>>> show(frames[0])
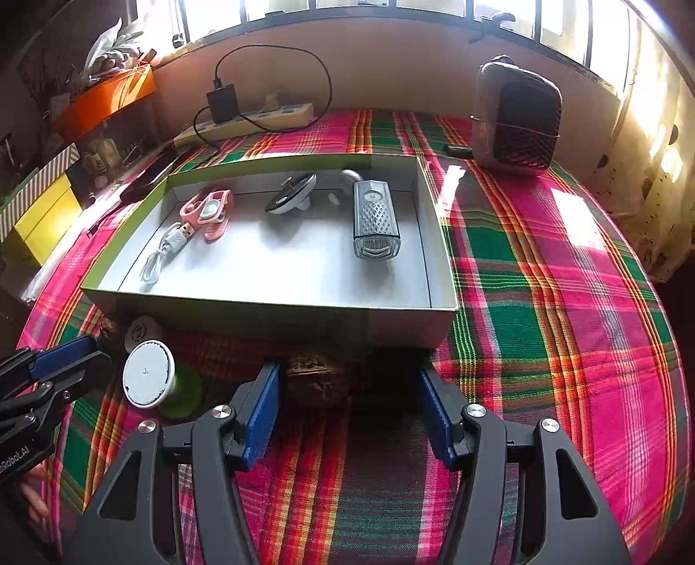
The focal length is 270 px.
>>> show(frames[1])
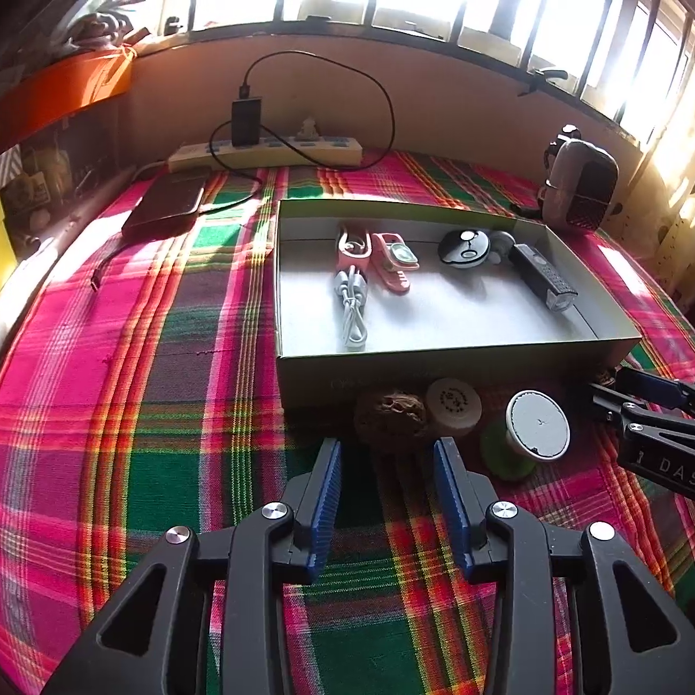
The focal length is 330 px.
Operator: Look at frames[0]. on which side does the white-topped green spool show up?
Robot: Left
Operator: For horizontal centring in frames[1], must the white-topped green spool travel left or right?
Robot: Left
